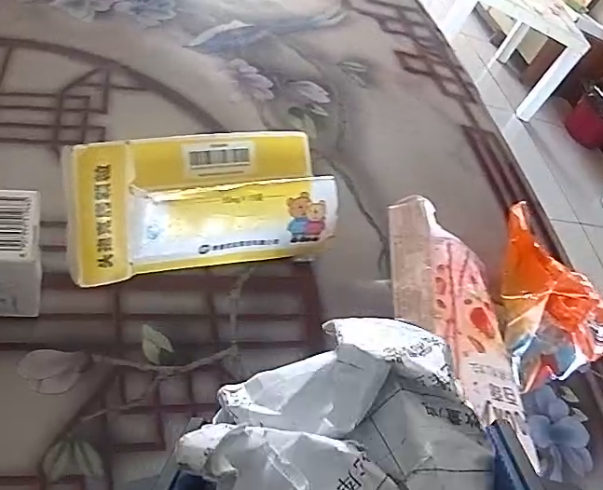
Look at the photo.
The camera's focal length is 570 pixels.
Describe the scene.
Several discarded-looking packages and some crumpled printed paper lie on a table surface decorated with flowers and lattice patterns. Part of a gripper shows at the bottom edge. A tiled floor and some white furniture legs are visible in the background.

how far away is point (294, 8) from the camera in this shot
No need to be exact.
53cm.

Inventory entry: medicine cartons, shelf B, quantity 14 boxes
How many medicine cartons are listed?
The entry lists 14 boxes of medicine cartons.

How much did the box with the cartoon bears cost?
The photo doesn't show what that box cost, so I can't tell.

